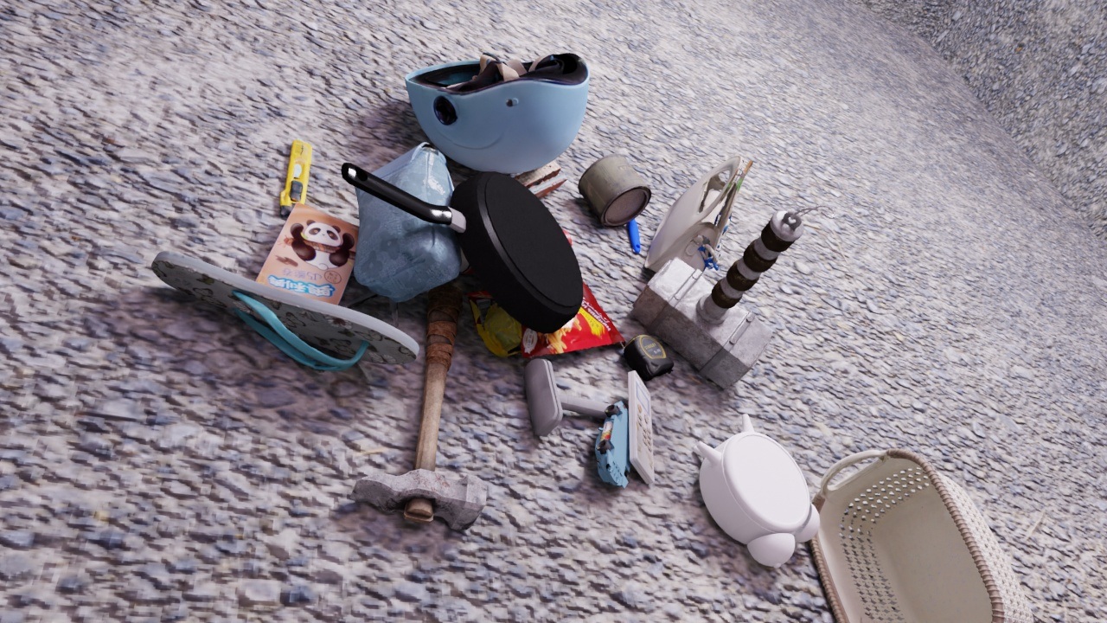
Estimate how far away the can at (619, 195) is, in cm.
121.8
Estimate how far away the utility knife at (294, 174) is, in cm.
98.4
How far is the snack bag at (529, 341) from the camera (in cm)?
100.4
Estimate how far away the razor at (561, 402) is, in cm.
91.9
